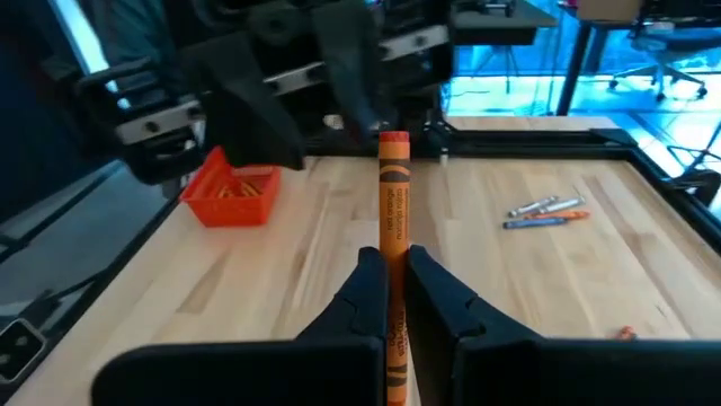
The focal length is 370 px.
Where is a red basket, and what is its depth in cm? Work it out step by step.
Position in the image: (229, 209)
Opposite edges: (192, 179), (272, 207)
Apparent size = √((272 − 192)² + (207 − 179)²) = 85 px
Real size ≈ 12.2 cm
Depth = focal length × real size ÷ apparent size = 370 × 12.2 ÷ 85 = 53.1 cm
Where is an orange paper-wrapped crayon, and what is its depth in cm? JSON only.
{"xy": [394, 150], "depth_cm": 9.9}
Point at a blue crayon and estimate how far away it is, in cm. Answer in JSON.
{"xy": [557, 220], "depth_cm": 49.0}
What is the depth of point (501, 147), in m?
0.64
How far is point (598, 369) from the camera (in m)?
0.03
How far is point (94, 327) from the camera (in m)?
0.38
